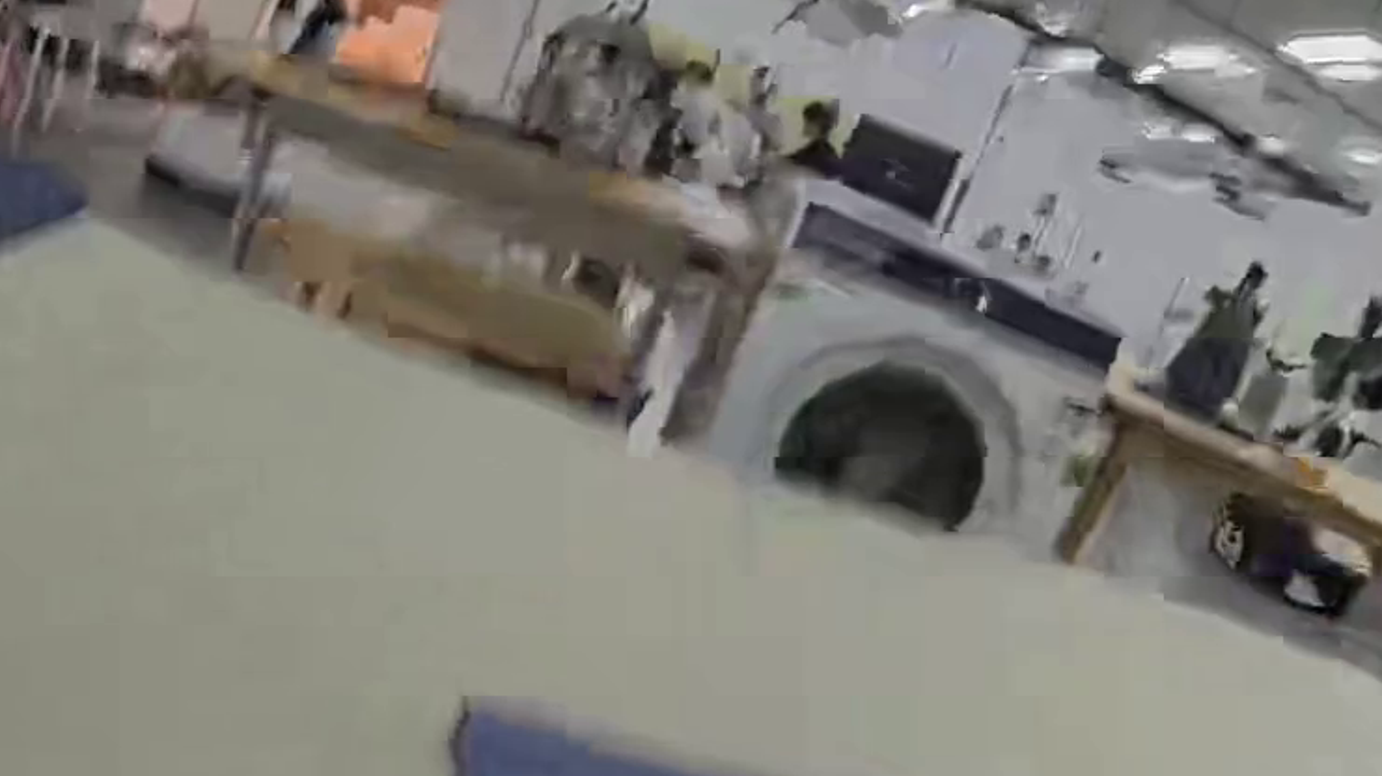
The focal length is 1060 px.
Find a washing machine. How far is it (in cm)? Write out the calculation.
Position in the image: (911, 383)
Edges: (749, 317), (1082, 464)
Size in the image = √((1082 − 749)² + (464 − 317)²) = 364 px
Real size ≈ 61.6 cm
Distance = focal length × real size ÷ size in the image = 1060 × 61.6 ÷ 364 = 179.4 cm
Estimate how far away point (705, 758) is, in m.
0.590
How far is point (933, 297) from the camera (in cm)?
164.3
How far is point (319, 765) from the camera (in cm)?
43.6
